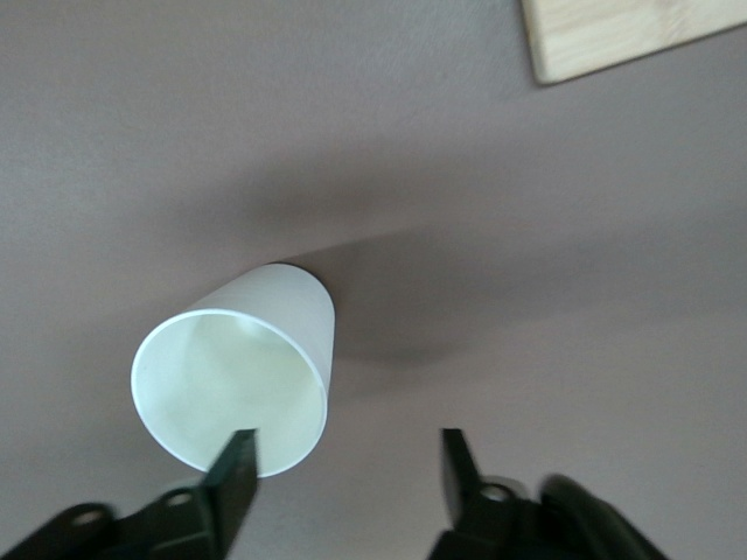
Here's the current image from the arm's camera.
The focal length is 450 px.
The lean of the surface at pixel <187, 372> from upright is 11 deg.
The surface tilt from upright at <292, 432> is 13 deg.
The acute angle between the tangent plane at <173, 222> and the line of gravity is 90 deg.
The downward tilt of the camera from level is 69 deg.
